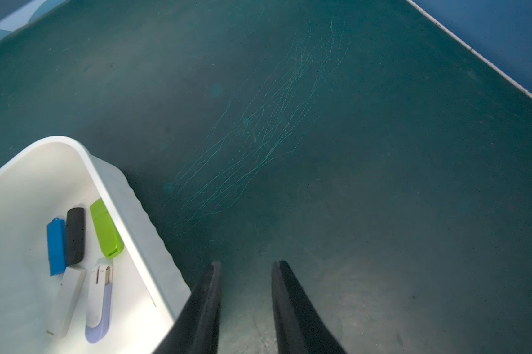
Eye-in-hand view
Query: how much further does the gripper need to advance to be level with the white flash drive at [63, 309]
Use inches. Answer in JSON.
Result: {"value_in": 2.4}
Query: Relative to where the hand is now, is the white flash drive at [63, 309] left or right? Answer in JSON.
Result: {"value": "left"}
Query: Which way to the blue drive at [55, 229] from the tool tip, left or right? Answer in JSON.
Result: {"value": "left"}
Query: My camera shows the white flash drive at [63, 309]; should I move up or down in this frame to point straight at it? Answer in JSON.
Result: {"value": "down"}
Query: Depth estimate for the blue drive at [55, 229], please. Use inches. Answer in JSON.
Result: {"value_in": 9.1}
